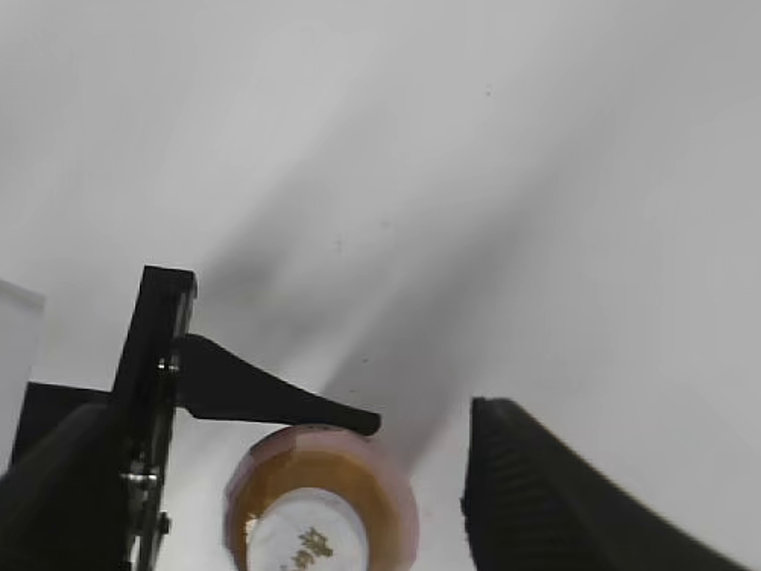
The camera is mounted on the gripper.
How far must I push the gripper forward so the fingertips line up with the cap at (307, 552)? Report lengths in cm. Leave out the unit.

4.0

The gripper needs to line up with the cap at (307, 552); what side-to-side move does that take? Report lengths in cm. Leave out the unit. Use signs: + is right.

0.3

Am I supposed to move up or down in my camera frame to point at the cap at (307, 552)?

down

